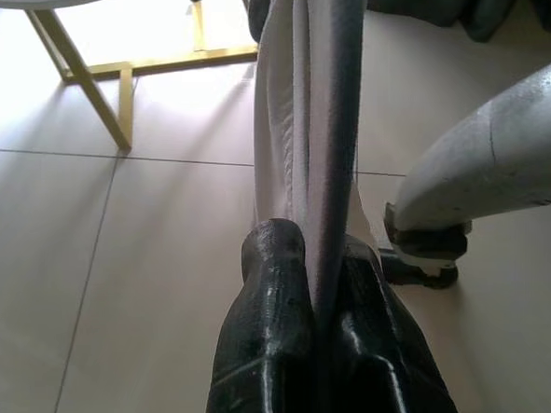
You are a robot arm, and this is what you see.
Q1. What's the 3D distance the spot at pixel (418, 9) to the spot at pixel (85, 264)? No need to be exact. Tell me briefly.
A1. roughly 106 centimetres

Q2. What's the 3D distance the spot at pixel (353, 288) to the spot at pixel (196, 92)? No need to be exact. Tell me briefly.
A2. roughly 98 centimetres

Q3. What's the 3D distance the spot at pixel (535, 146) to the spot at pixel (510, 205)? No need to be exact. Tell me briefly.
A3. roughly 9 centimetres

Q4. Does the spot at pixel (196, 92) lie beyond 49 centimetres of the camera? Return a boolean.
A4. True

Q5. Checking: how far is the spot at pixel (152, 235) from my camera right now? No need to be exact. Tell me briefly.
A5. Approximately 84 centimetres.

